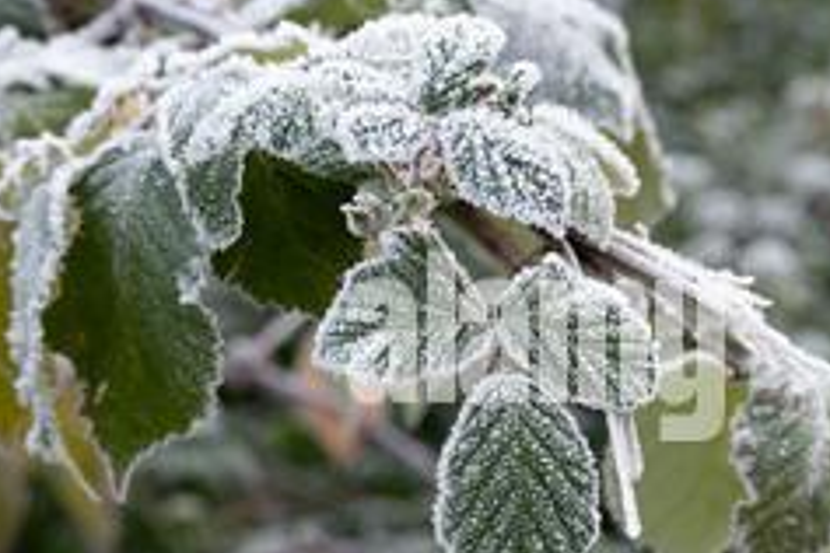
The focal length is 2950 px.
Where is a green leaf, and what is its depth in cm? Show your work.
Pixel: (120, 309)
Edges: (110, 148), (124, 488)
Size in the image = √((124 − 110)² + (488 − 148)²) = 340 px
Actual size ≈ 6.5 cm
Distance from the camera = focal length × actual size ÷ size in the image = 2950 × 6.5 ÷ 340 = 56.4 cm
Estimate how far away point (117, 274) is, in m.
0.56
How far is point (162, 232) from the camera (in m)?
0.56
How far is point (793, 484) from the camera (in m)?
0.57
